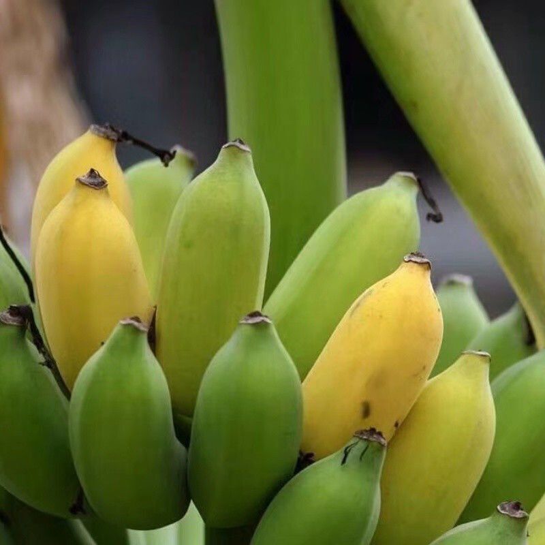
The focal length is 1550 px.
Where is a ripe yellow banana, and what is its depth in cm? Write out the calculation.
Pixel: (88, 273)
Edges: (69, 387), (96, 171)
Span in the image = √((96 - 69)² + (387 - 171)²) = 218 px
Real span ≈ 8.2 cm
Distance = focal length × real span / span in the image = 1550 × 8.2 / 218 = 58.3 cm
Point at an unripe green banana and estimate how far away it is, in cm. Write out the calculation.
Pixel: (210, 270)
Edges: (175, 411), (240, 141)
Span in the image = √((240 - 175)² + (411 - 141)²) = 278 px
Real span ≈ 10.4 cm
Distance = focal length × real span / span in the image = 1550 × 10.4 / 278 = 58.0 cm
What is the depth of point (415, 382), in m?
0.59
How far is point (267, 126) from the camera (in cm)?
70.7
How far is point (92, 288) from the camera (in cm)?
58.2
